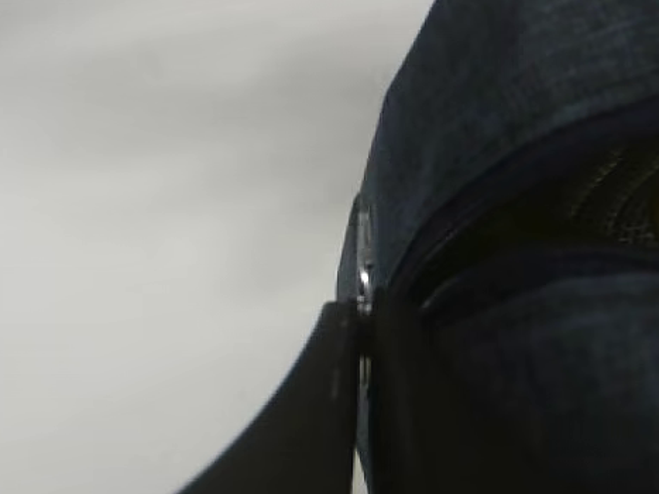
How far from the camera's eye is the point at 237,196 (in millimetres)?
314

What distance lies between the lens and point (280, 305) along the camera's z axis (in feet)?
0.911

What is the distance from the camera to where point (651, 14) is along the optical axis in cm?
9.9

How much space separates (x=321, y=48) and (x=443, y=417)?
12.97 inches

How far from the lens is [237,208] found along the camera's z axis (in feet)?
1.017

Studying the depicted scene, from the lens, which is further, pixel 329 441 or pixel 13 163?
pixel 13 163

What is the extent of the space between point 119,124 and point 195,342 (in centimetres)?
13.4

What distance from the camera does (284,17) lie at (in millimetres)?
403

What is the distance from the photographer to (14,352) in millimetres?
268

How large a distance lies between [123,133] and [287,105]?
0.266ft

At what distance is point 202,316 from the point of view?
27.5cm

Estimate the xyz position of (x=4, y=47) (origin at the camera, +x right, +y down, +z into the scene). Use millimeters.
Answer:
(-177, -110, 386)

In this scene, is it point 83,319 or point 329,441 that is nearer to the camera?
point 329,441

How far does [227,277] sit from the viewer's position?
0.940 feet

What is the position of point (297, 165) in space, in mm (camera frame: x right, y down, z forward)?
(-15, -38, 326)

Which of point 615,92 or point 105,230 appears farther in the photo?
point 105,230

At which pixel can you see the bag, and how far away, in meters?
(594, 44), 0.099 meters
